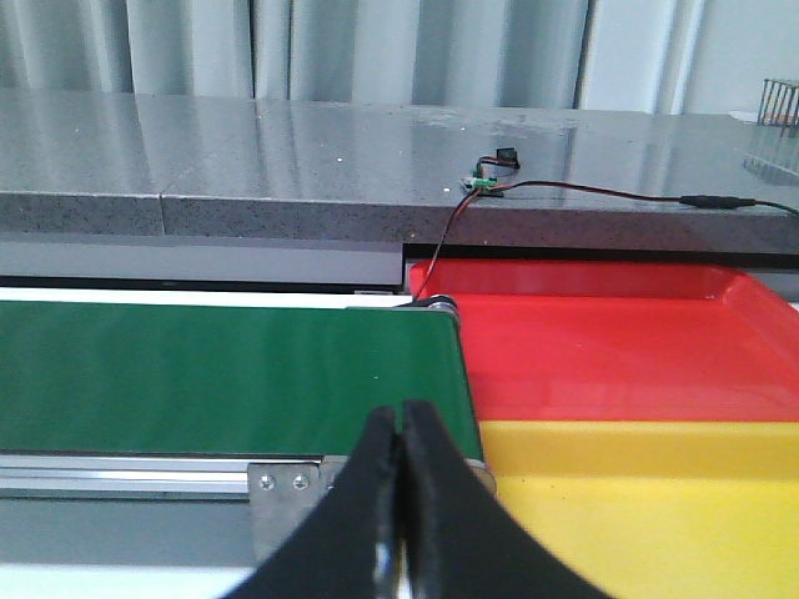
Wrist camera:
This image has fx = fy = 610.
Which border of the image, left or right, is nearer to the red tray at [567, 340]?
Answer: right
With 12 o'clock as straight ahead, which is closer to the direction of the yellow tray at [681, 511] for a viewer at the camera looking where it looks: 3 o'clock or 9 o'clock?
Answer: 3 o'clock
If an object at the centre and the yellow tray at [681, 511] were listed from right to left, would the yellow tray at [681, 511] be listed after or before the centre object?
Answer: before
